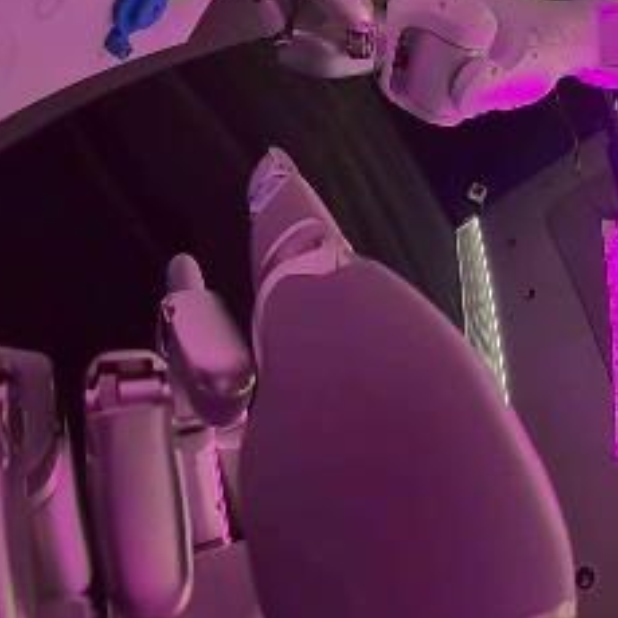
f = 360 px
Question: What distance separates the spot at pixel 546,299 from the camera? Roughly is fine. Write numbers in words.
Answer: One hundred seventy-seven centimetres.

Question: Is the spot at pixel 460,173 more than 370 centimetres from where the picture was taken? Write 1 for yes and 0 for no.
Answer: 0

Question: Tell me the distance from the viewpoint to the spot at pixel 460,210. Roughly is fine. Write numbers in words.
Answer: Two hundred ninety-six centimetres.

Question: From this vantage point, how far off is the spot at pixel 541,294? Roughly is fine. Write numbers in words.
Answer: One hundred eighty-three centimetres.

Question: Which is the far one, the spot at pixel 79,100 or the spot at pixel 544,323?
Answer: The spot at pixel 544,323.

